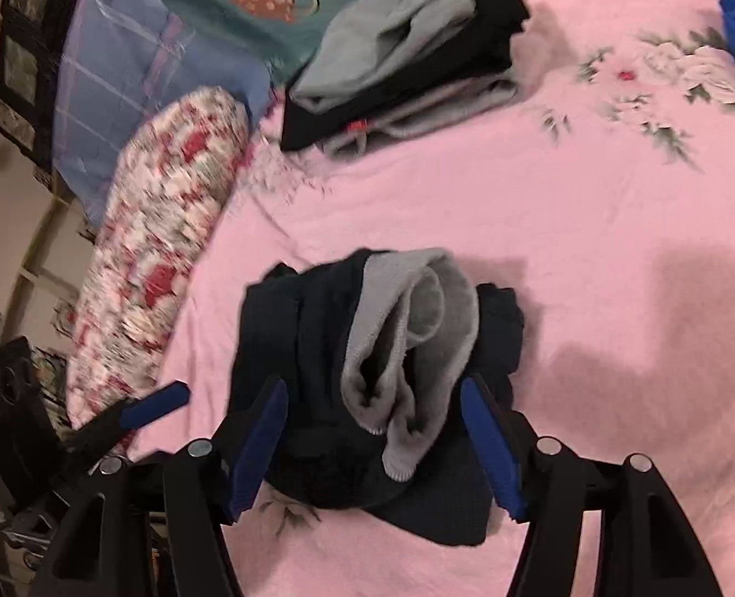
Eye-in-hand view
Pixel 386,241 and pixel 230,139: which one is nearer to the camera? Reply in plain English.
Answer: Measured from the camera, the closer of pixel 386,241 and pixel 230,139 is pixel 386,241.
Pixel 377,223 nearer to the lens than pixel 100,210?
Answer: yes
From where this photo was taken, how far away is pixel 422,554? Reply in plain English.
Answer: Pixel 422,554 lies at roughly 16.4 cm from the camera.
